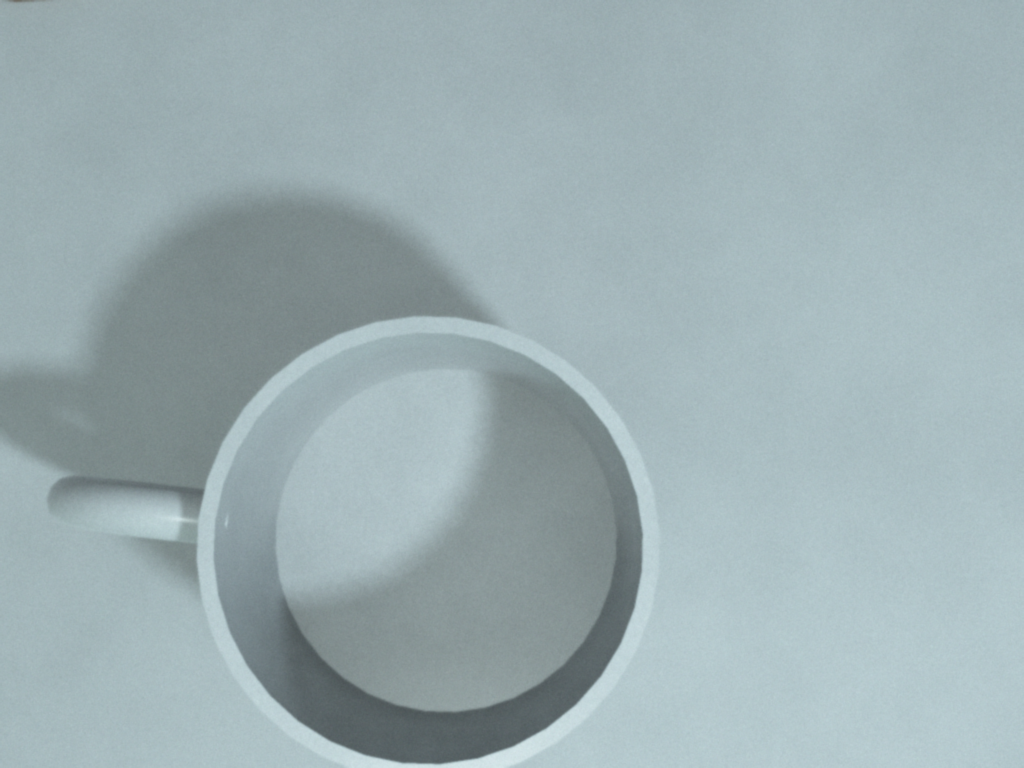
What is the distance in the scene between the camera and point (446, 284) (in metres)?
0.353

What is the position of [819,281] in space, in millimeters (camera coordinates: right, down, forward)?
(71, -24, 353)

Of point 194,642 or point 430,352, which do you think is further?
point 194,642

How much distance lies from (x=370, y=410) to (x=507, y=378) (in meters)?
0.033

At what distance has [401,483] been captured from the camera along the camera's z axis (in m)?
0.345

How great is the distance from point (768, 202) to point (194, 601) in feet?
0.529

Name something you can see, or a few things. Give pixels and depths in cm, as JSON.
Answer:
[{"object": "mug", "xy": [414, 545], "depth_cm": 34.4}]

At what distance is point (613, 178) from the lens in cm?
35.5

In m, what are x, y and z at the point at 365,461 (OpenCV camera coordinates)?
(-0.033, 0.018, 0.345)

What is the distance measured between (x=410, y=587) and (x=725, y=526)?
73 millimetres

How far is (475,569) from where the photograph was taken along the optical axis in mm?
343

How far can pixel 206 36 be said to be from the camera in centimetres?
35.8

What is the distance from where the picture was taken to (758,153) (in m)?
0.355

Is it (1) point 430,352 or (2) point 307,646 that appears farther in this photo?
(2) point 307,646

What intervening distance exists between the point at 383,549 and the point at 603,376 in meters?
0.064

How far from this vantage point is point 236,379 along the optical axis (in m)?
0.351

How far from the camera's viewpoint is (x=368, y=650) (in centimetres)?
34.2

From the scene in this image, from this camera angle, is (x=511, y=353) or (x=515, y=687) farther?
(x=515, y=687)
